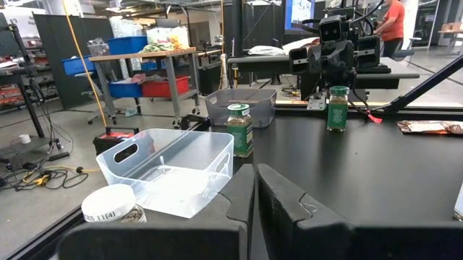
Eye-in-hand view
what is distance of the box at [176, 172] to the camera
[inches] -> 18.3
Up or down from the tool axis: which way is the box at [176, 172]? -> down
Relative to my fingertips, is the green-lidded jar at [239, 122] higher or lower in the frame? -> Higher.
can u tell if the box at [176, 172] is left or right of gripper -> left
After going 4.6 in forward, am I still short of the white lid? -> No.
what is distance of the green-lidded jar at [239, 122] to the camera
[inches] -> 18.7
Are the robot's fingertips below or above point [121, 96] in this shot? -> Below.
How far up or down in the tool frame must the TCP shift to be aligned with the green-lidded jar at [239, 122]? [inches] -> down: 3.5
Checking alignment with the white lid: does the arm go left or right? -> left
